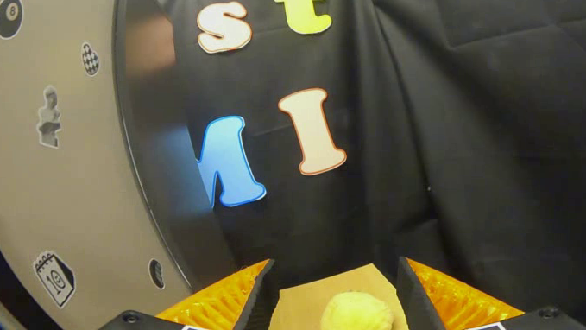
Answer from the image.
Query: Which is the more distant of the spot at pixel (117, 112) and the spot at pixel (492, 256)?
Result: the spot at pixel (492, 256)
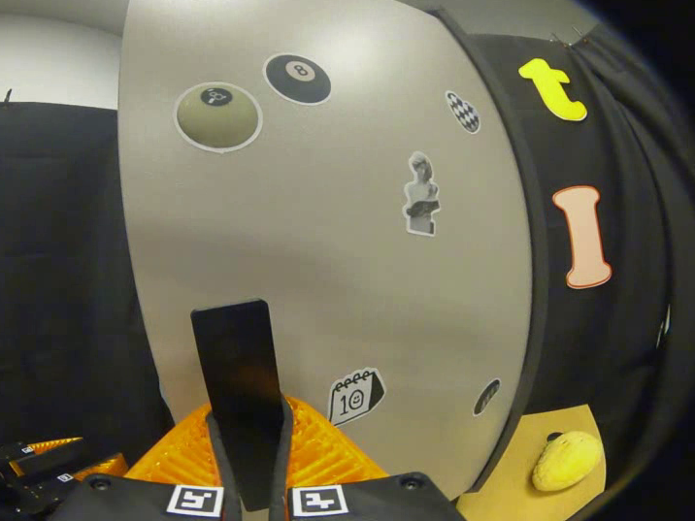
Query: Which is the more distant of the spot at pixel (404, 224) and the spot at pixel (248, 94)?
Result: the spot at pixel (404, 224)
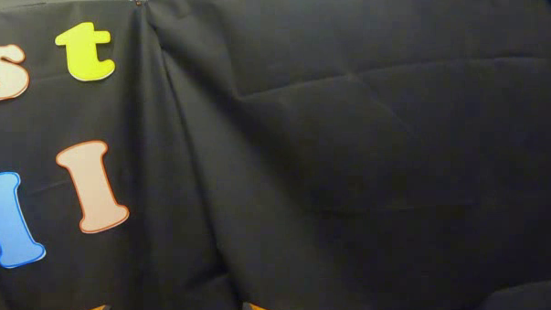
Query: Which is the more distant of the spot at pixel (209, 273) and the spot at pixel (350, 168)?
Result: the spot at pixel (209, 273)
